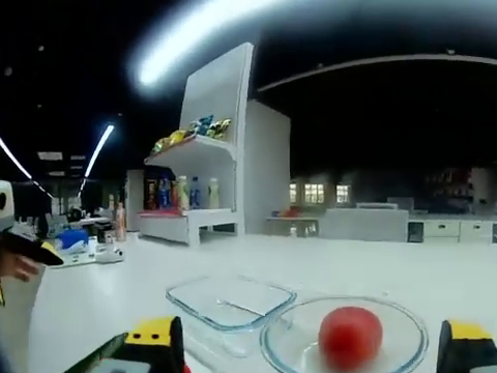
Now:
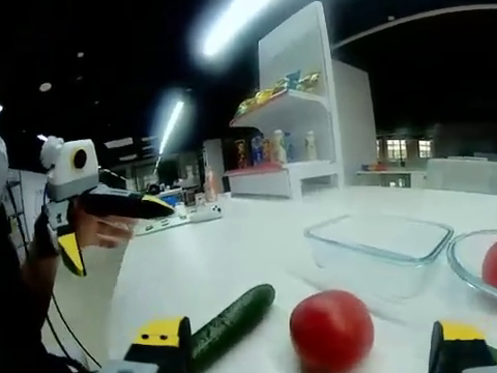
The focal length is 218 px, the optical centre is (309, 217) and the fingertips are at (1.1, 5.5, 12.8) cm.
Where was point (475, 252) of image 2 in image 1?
[314, 319]
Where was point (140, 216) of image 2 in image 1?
[41, 260]
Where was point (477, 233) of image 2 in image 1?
[319, 301]
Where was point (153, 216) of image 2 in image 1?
[50, 263]
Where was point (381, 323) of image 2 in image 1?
out of view
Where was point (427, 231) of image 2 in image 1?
[273, 294]
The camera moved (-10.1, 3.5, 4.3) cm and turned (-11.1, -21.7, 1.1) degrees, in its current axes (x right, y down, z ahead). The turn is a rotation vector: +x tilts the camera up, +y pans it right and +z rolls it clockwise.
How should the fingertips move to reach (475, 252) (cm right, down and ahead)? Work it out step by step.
In image 1: (314, 319)
Lens distortion: too large to triangulate
Depth by eye ≈ 20.7 cm
Right of the camera ≈ 20.3 cm
Down from the camera ≈ 4.3 cm
Offset = (right, down, depth) − fingertips = (20.3, 4.3, 20.7) − (1.1, 5.5, 12.8) = (19.2, -1.2, 7.9) cm
Between the fingers? no
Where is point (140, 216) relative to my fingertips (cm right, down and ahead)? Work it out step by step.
In image 1: (41, 260)
Lens distortion: too large to triangulate
Depth by eye ≈ 21.7 cm
Right of the camera ≈ -21.6 cm
Down from the camera ≈ -0.2 cm
Offset = (right, down, depth) − fingertips = (-21.6, -0.2, 21.7) − (1.1, 5.5, 12.8) = (-22.7, -5.7, 8.9) cm
Between the fingers? no
